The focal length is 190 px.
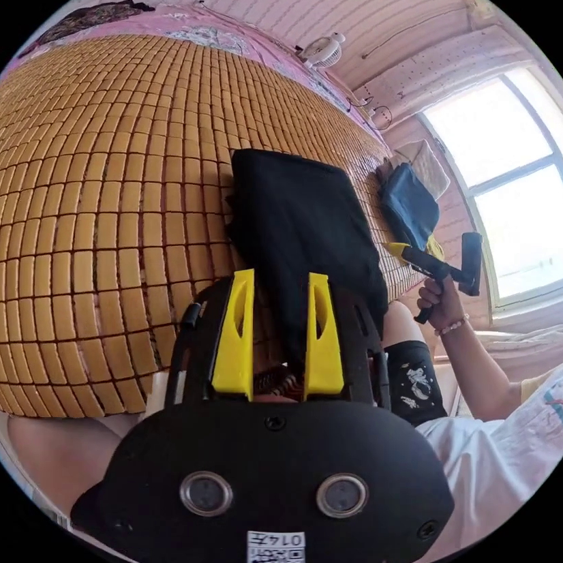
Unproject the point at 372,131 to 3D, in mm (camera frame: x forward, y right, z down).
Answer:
(922, 590, -961)

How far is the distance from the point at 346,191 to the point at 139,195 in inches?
13.26

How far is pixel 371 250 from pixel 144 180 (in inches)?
15.45

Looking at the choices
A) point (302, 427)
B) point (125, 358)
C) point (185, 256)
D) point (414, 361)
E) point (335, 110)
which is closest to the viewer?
point (302, 427)

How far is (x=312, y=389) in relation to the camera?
62 millimetres

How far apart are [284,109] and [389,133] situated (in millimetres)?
1569

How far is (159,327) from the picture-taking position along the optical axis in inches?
6.48

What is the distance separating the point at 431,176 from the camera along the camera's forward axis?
56.9 cm

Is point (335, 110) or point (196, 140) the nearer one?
point (196, 140)

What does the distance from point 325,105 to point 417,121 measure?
1431 millimetres

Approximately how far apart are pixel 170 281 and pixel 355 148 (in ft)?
2.564

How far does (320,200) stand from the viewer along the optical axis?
283 mm

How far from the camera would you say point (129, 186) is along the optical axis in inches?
6.38

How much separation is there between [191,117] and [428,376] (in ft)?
2.163

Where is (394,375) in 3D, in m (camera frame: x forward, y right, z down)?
(0.316, 0.220, 0.187)

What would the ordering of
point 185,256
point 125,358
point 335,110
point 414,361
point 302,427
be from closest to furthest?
point 302,427 < point 125,358 < point 185,256 < point 414,361 < point 335,110

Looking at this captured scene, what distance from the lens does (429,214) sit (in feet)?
1.878

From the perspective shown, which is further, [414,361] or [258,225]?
[414,361]

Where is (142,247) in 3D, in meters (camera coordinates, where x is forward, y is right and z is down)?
(0.167, -0.144, -0.034)

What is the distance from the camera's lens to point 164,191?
0.618ft

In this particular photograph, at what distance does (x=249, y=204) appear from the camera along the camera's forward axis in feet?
0.679

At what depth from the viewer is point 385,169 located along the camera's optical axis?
0.599 m

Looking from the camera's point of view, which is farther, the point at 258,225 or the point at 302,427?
the point at 258,225
